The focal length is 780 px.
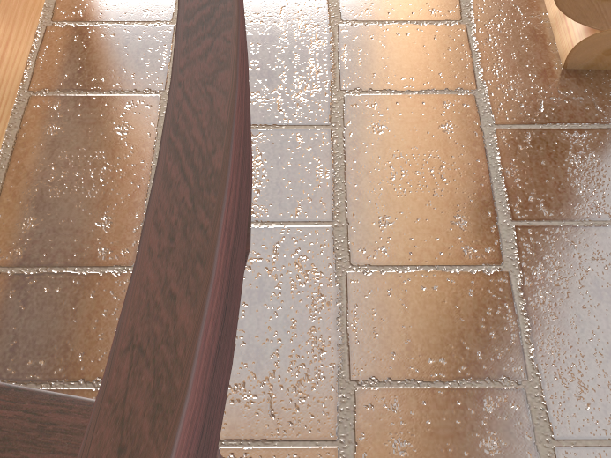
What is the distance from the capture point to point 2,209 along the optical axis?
1.83 m

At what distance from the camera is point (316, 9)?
2.23 m

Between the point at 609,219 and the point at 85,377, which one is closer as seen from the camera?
the point at 85,377

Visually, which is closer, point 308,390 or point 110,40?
point 308,390

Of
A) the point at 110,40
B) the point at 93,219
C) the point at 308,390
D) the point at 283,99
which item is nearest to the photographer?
the point at 308,390

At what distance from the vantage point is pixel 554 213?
1813 millimetres

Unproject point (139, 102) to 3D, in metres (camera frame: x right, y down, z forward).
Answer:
(-0.43, -0.33, 2.03)

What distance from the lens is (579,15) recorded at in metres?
1.94

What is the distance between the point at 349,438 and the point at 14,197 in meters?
0.97

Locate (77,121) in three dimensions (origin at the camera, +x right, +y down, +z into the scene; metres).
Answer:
(-0.58, -0.27, 1.99)

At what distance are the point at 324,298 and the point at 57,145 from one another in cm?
79

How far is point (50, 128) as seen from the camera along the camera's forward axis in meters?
1.98

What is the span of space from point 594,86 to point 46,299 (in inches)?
57.7

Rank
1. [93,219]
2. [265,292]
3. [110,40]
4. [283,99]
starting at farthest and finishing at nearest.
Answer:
[110,40] > [283,99] > [93,219] > [265,292]

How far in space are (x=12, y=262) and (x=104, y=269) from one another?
207 mm

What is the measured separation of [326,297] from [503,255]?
1.35 feet

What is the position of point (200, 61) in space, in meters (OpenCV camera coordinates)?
(-0.03, -0.05, 0.22)

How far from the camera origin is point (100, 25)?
220 centimetres

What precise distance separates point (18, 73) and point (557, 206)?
1.41 meters

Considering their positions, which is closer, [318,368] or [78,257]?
[318,368]

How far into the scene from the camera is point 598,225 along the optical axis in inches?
70.5

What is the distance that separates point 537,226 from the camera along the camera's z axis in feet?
5.88

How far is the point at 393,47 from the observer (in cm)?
214
